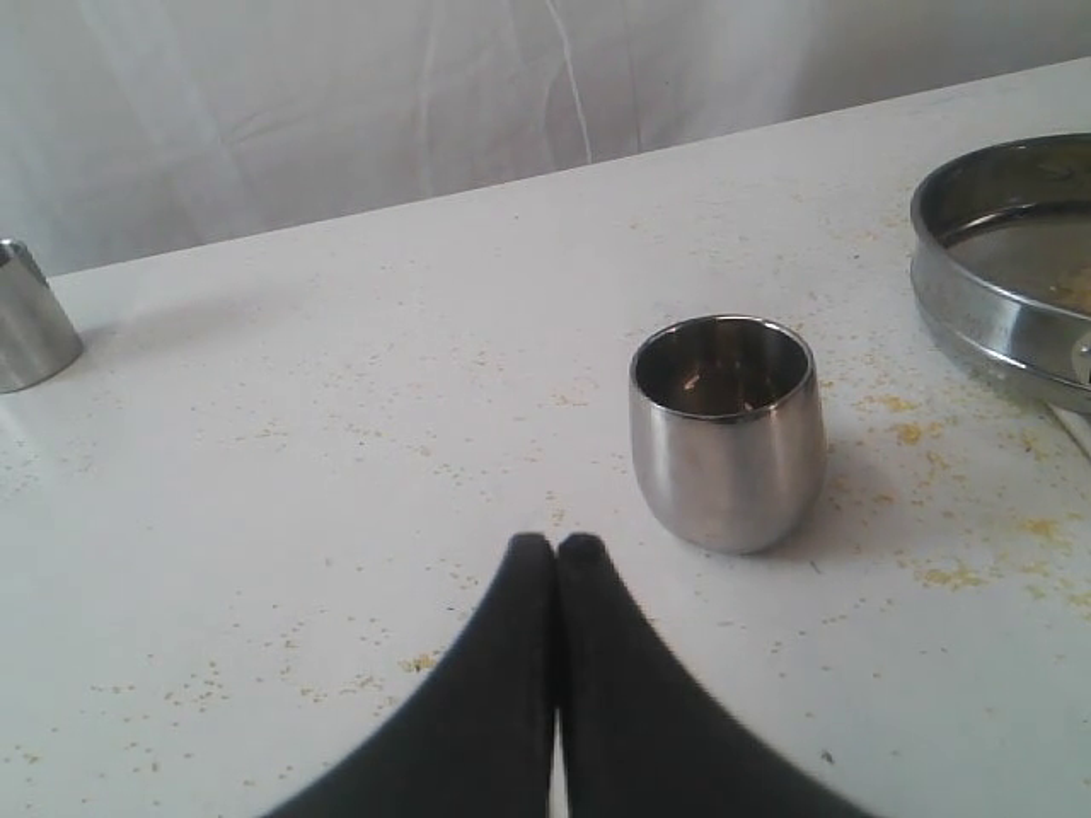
| the steel cup located at (728, 440) breadth (mm) | 69 |
| measured depth of the steel cup located at (728, 440) (mm) | 284 |
